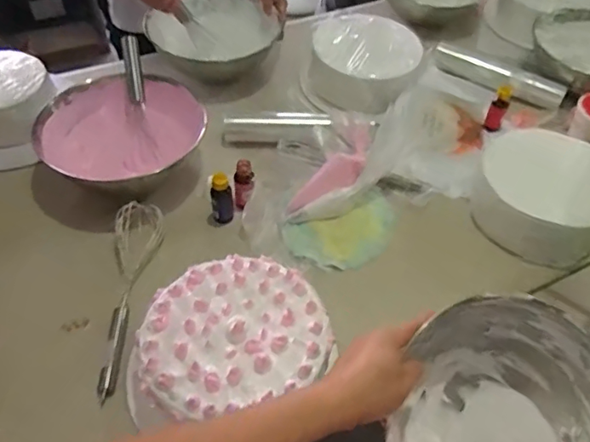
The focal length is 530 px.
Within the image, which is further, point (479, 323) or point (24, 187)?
point (24, 187)

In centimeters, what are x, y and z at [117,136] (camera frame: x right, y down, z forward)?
(-27.4, -13.1, 83.2)

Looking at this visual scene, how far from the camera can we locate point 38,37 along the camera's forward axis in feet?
7.122

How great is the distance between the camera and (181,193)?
0.829m

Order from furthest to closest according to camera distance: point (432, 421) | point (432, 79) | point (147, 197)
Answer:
point (432, 79) > point (147, 197) > point (432, 421)

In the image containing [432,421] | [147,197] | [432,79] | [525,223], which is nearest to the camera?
[432,421]

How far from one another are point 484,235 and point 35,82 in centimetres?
71.9

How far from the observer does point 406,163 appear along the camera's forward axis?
84.3cm

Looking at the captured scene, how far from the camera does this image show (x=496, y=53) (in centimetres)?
108.4

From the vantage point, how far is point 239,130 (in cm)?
86.4

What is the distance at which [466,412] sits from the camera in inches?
21.45

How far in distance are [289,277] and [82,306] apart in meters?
0.265

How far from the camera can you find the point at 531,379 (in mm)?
551

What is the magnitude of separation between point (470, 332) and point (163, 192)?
19.28 inches

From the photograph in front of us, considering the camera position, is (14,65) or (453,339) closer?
(453,339)

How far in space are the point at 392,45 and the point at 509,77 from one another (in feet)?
0.753

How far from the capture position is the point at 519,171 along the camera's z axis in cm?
76.9

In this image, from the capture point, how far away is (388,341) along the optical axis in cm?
43.7

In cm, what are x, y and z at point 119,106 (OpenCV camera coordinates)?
(-27.6, -18.0, 84.3)

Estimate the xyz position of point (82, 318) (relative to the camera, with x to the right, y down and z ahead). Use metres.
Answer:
(-0.263, 0.121, 0.673)

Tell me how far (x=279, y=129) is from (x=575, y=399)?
56.4cm

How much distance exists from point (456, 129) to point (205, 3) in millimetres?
534

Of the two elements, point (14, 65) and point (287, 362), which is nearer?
point (287, 362)
